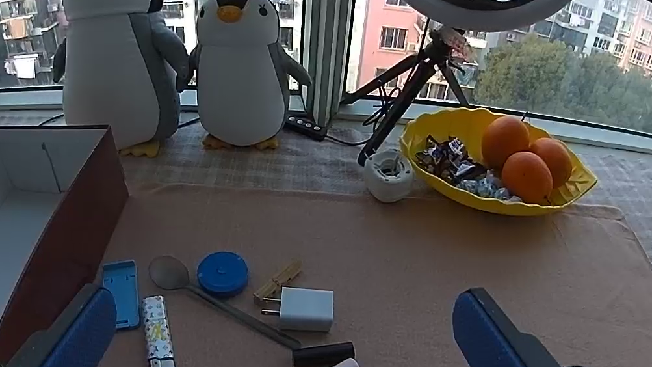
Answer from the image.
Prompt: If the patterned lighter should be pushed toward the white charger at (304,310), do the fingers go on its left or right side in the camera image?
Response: left

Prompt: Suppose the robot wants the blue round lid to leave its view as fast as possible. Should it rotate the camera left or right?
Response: right

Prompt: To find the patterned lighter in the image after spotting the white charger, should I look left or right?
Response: left

